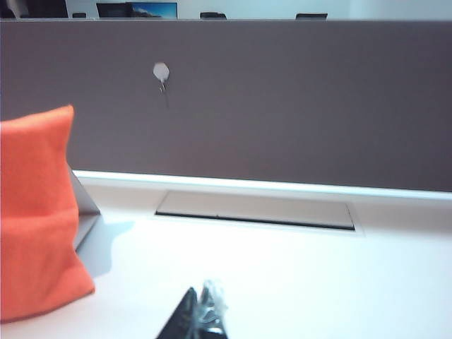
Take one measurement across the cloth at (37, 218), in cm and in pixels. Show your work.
Physical span ≈ 24.7 cm
Edges: (26, 117), (48, 312)
Span in the image = sqrt((48 - 26)^2 + (312 - 117)^2) = 196 px
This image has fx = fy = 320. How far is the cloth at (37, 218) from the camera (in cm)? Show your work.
Distance = focal length * physical span / span in the image = 320 * 24.7 / 196 = 40.3 cm
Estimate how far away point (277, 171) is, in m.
0.680
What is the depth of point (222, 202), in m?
0.654
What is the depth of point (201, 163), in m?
0.694
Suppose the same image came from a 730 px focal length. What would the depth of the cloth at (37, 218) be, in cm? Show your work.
Distance = focal length * physical span / span in the image = 730 * 24.7 / 196 = 92.0 cm
